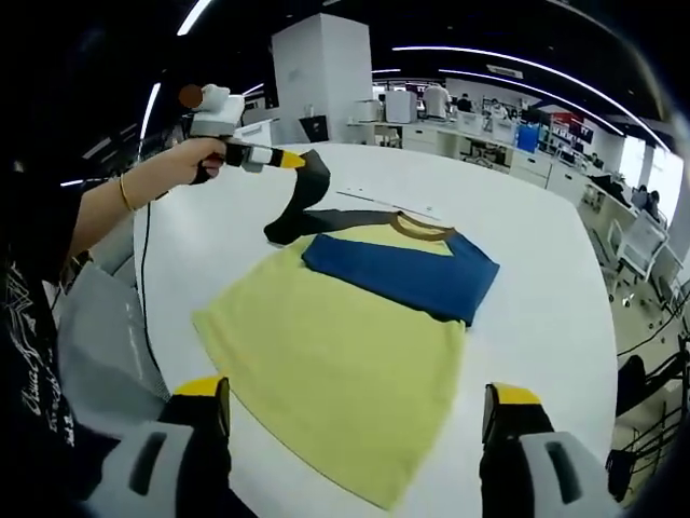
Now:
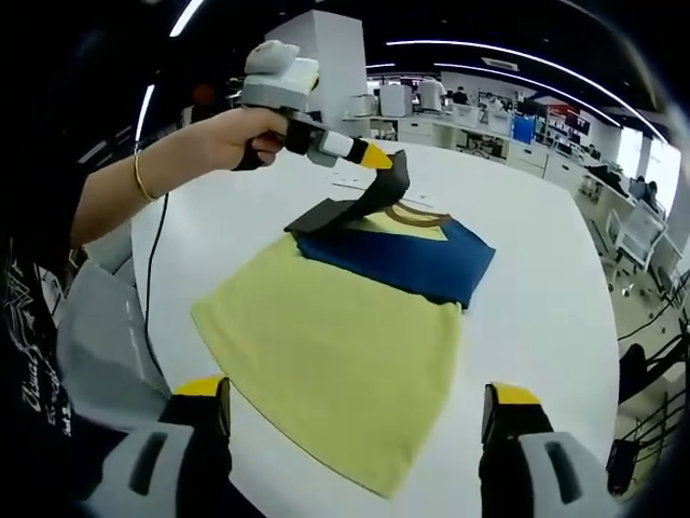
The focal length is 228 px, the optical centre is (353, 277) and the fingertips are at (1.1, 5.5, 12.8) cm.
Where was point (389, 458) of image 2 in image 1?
[390, 472]
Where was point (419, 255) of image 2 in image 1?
[424, 270]
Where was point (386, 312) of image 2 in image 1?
[390, 328]
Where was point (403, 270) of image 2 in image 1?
[408, 285]
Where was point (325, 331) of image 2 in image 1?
[328, 346]
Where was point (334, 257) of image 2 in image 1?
[339, 270]
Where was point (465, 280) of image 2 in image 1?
[469, 297]
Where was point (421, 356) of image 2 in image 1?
[424, 373]
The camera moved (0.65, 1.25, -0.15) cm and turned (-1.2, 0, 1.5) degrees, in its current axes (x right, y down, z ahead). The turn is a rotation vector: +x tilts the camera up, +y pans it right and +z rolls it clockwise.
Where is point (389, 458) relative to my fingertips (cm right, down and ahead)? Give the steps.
In image 1: (390, 472)
Lens distortion: too large to triangulate
Estimated depth ≈ 15.7 cm
Right of the camera ≈ 3.2 cm
Down from the camera ≈ 16.4 cm
Offset = (right, down, depth) - fingertips = (3.2, 16.4, 15.7) - (1.1, 5.5, 12.8) = (2.1, 10.9, 2.9) cm
Would the fingertips close on that exact spot? no
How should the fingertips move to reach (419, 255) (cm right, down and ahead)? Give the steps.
In image 1: (424, 270)
Lens distortion: small
Without the rotation = (424, 270) rotated by (1.2, 0, -1.5) degrees = (424, 263)
Disparity in y = 263 - 255 = 8 px, too small to triangulate
Estimated depth ≈ 34.1 cm
Right of the camera ≈ 10.2 cm
Down from the camera ≈ -3.4 cm
Offset = (right, down, depth) - fingertips = (10.2, -3.4, 34.1) - (1.1, 5.5, 12.8) = (9.1, -8.9, 21.3) cm
Would the fingertips close on that exact spot? no
